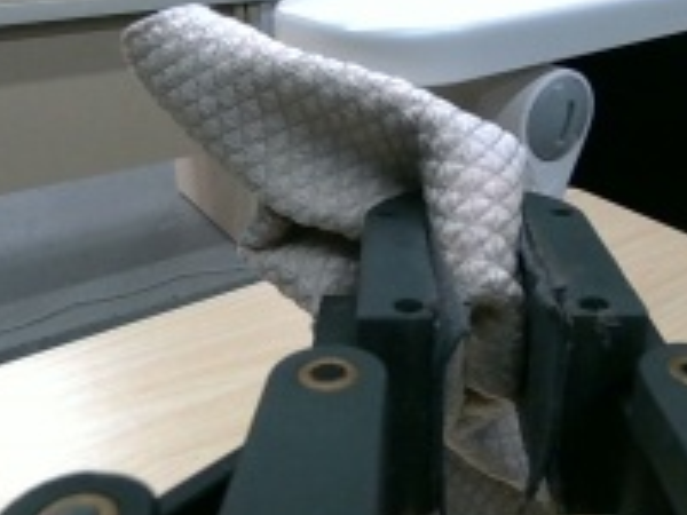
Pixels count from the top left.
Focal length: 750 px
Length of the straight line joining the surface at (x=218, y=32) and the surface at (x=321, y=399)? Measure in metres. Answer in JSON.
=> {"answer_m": 0.05}
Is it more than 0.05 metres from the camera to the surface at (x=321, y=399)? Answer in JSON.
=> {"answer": true}
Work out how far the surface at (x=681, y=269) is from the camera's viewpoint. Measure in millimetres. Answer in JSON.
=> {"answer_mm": 640}
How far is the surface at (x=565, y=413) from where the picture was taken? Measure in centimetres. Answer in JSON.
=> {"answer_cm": 8}
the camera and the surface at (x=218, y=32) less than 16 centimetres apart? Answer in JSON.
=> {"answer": true}
